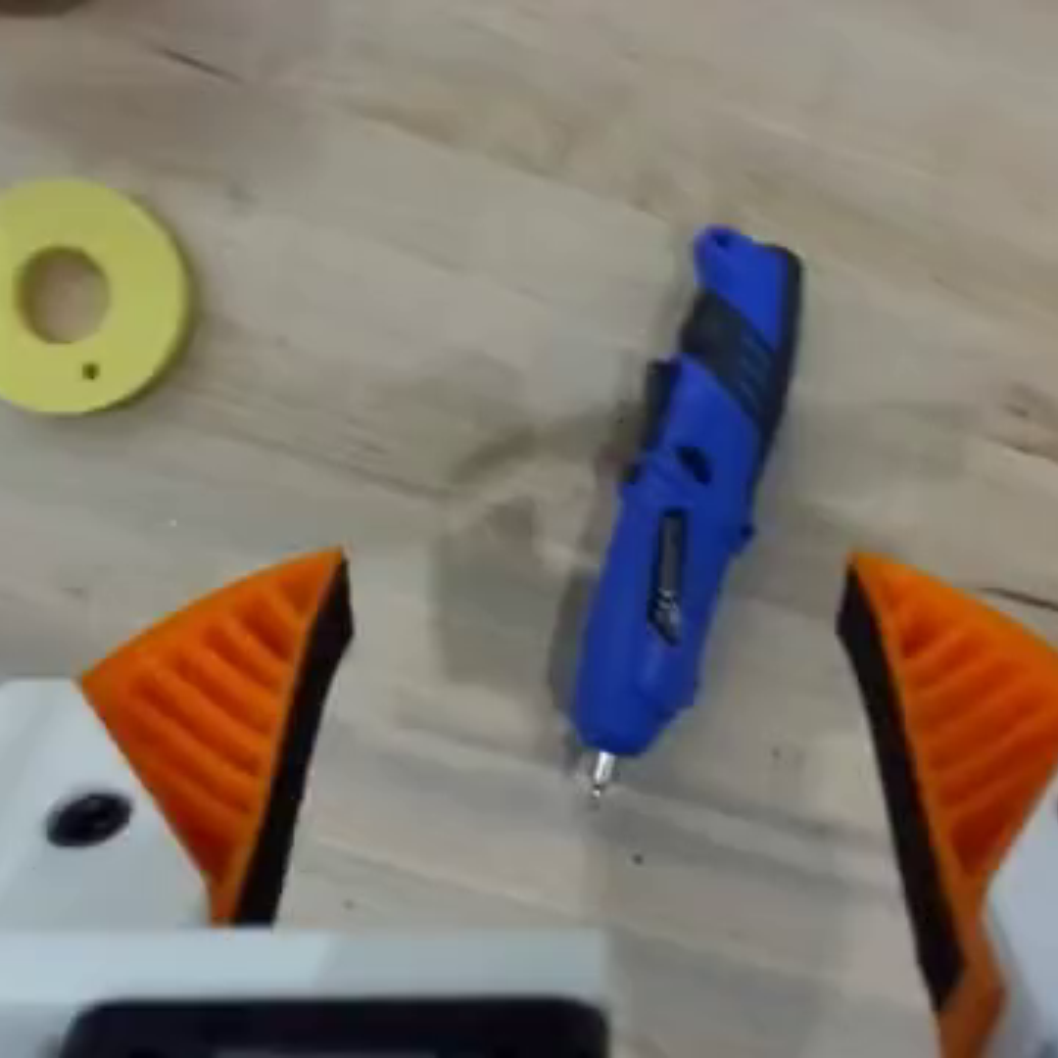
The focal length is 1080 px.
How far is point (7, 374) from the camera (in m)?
0.407
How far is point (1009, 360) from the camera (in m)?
0.447
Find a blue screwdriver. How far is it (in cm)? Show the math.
Location: (718, 383)
Edges: (624, 756), (752, 243)
Apparent span = √((752 − 624)² + (756 − 243)²) = 529 px
Real span ≈ 19.9 cm
Depth = focal length × real span / apparent span = 1080 × 19.9 / 529 = 40.6 cm
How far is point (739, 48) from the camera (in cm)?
43.3
